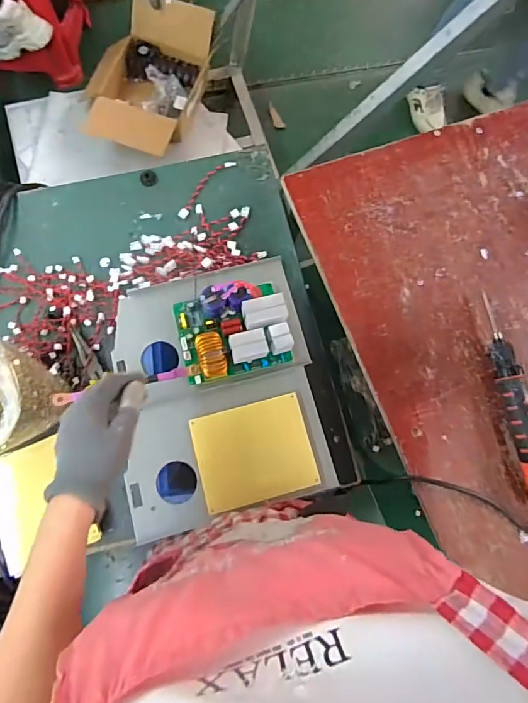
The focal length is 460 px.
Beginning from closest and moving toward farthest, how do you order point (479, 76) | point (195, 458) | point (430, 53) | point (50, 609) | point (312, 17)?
point (50, 609) < point (195, 458) < point (430, 53) < point (479, 76) < point (312, 17)

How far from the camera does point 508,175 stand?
78.6 centimetres

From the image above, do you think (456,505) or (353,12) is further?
(353,12)

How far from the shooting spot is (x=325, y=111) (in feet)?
5.508

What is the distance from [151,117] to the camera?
1301 mm

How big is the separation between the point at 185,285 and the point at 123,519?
356 mm

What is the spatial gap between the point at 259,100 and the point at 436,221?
1181 millimetres

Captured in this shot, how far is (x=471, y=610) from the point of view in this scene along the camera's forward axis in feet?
0.854

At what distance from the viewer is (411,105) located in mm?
1704

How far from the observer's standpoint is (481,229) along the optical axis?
76.0 centimetres

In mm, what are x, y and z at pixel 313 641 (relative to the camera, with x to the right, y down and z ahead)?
(26, 153, 266)

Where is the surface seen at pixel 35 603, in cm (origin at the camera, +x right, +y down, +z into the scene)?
(-18.2, 19.8, 38.3)

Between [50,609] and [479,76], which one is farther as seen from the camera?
[479,76]

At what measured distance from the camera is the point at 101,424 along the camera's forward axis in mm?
436

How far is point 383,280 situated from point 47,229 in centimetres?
57.3

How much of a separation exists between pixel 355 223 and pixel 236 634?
2.037ft

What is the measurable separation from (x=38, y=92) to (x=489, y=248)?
1660mm

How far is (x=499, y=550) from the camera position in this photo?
0.662m

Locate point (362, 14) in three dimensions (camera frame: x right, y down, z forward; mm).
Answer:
(461, -1591, 2063)

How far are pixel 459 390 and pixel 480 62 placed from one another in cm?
146.2

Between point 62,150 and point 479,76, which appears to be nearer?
point 62,150

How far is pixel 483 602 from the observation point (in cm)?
26.2

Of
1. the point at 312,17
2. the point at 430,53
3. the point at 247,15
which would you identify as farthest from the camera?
the point at 312,17
